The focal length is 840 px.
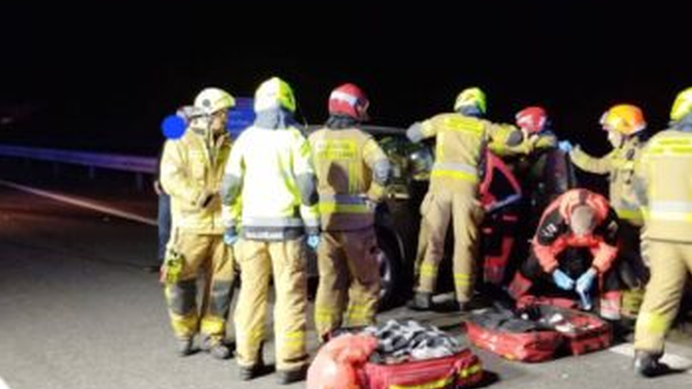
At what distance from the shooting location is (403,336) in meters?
5.60

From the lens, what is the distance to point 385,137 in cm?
845

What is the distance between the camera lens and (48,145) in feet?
150

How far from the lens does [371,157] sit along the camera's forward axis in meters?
6.56

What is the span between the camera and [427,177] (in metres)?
8.22

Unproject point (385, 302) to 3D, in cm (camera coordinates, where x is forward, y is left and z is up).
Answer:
(772, -36, -97)

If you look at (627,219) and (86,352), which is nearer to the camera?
(86,352)

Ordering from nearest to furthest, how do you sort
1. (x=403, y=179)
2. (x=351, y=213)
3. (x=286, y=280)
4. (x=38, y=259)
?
(x=286, y=280)
(x=351, y=213)
(x=403, y=179)
(x=38, y=259)

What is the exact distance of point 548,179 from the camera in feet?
26.6

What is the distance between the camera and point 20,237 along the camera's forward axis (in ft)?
39.8

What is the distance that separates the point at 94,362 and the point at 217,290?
3.26 feet

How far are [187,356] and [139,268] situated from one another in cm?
361

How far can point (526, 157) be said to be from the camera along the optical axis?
27.7ft

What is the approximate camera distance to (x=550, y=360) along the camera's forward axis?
596 centimetres

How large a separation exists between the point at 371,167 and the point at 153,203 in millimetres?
10825

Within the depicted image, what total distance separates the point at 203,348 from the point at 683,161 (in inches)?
144

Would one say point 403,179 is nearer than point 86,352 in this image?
No

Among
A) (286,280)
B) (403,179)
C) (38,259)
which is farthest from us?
(38,259)

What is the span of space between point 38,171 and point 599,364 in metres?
25.9

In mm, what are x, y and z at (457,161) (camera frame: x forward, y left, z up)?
(7447, -971, 289)

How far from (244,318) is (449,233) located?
2897 mm

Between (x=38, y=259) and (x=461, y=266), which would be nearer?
(x=461, y=266)

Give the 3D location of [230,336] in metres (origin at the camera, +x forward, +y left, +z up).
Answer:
(6.85, 0.93, -1.14)
